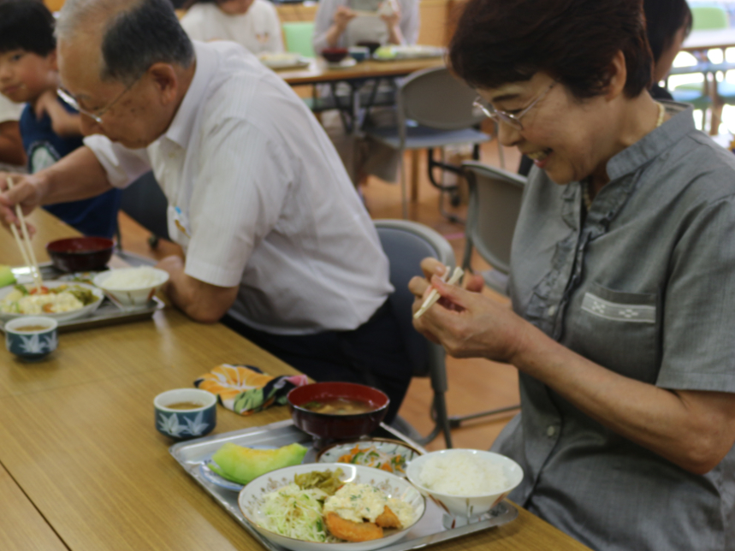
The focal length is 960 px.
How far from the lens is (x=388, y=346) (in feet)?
6.53

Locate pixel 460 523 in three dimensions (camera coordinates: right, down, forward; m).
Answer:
(0.10, 0.27, 1.08)

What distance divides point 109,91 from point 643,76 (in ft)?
3.05

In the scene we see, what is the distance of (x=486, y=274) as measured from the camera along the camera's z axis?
301 cm

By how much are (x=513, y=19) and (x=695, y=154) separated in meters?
0.29

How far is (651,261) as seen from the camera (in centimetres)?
125

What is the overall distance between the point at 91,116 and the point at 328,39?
12.9 ft

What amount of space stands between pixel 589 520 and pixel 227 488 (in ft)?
1.68

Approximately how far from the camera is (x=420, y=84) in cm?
460

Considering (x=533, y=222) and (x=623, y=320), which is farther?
(x=533, y=222)

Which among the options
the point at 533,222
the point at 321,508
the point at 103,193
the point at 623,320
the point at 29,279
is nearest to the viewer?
the point at 321,508

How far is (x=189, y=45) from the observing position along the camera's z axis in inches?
70.0

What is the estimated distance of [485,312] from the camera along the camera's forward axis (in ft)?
4.11

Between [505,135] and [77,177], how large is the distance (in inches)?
51.6

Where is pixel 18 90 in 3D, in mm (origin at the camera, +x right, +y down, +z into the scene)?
(-1011, -536, 2727)

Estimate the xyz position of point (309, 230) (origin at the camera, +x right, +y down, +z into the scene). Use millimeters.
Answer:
(-114, -88, 1884)

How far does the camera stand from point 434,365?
81.1 inches

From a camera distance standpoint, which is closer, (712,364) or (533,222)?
(712,364)

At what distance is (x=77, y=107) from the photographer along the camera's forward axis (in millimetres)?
1756

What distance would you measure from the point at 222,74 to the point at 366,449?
3.00 ft

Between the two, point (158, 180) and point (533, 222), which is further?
point (158, 180)

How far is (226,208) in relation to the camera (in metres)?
1.69

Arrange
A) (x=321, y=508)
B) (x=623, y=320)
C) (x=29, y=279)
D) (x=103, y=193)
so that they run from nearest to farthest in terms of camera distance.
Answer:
(x=321, y=508) < (x=623, y=320) < (x=29, y=279) < (x=103, y=193)
